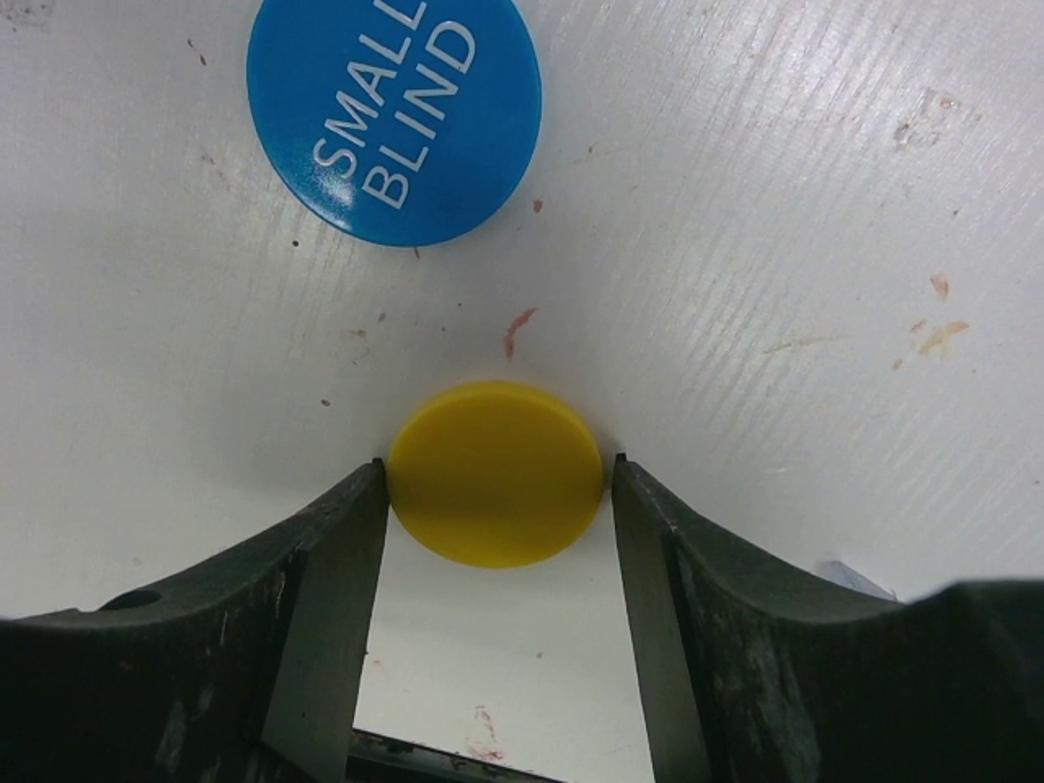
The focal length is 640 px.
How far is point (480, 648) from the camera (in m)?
0.18
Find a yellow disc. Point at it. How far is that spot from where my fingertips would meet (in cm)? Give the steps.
Where the fingertips would meet: at (500, 479), depth ≈ 14.9 cm
Yellow disc: at (495, 465), depth ≈ 14.2 cm
Ahead = object depth - fingertip depth = 14.2 - 14.9 = -0.7 cm
Right of the fingertips ≈ -0.1 cm
Down from the fingertips ≈ -0.4 cm
Distance = √(ahead² + right² + down²) = √((-0.7)² + (-0.1)² + (-0.4)²) = 0.8 cm
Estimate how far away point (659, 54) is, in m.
0.11
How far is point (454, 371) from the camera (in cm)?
13.8
